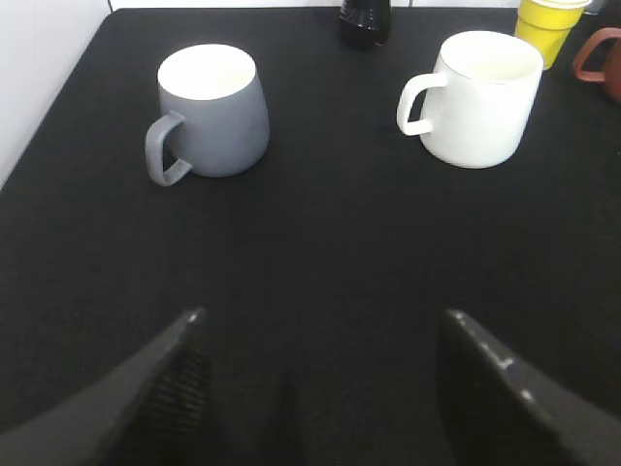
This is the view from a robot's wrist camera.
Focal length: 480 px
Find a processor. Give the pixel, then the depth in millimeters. Processor not visible
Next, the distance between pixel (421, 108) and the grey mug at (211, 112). 223mm
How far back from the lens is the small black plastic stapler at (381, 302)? No small black plastic stapler in this image
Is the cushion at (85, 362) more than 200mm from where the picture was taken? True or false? No cushion visible
